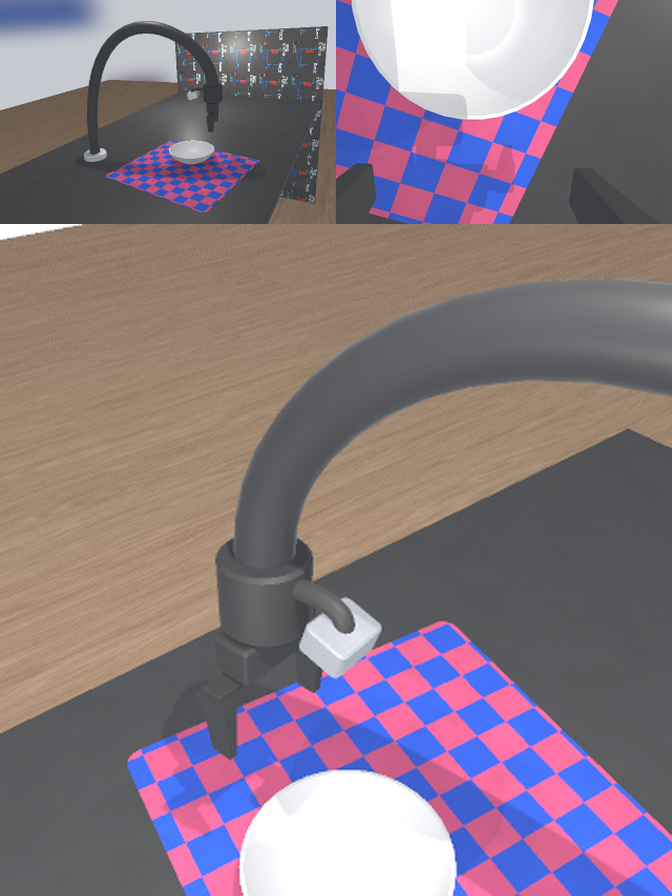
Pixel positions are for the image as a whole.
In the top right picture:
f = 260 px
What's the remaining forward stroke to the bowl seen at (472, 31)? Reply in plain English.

The fingertips would come level with the bowl seen at (472, 31) after a forward move of 13.8 centimetres.

